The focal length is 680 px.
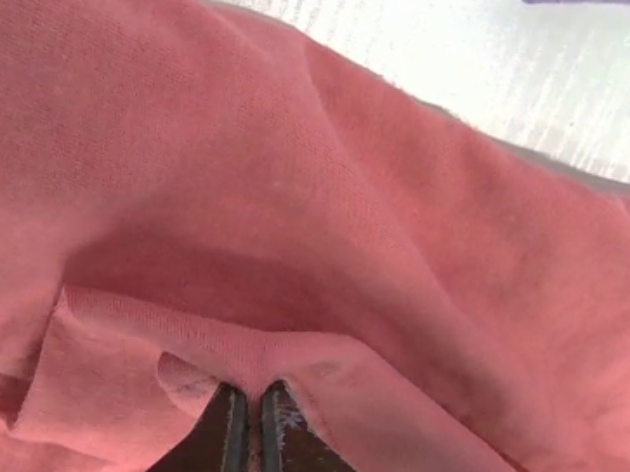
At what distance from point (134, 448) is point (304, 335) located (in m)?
0.057

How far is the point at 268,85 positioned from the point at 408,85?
0.133 ft

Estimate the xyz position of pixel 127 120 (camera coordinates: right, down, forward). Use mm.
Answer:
(-38, -23, 138)

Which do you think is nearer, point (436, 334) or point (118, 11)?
point (118, 11)

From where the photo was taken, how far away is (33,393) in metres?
0.164

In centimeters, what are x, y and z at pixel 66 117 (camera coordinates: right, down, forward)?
(-4.9, -2.3, 13.4)

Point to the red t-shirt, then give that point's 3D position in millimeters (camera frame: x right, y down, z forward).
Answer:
(224, 235), at (-21, 0, 162)

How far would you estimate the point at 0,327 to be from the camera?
0.154 metres

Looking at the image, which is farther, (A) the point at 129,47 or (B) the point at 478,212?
(B) the point at 478,212

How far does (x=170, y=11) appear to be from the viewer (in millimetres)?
133

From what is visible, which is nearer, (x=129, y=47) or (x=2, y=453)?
(x=129, y=47)

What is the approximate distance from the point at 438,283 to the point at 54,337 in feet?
0.323

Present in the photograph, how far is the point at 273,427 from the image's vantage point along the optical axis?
10.7 cm

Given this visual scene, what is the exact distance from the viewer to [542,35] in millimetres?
171

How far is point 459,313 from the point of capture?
0.190 meters

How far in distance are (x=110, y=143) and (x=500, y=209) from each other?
99 millimetres

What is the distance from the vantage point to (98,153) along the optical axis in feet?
0.456

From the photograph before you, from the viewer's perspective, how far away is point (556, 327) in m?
0.204
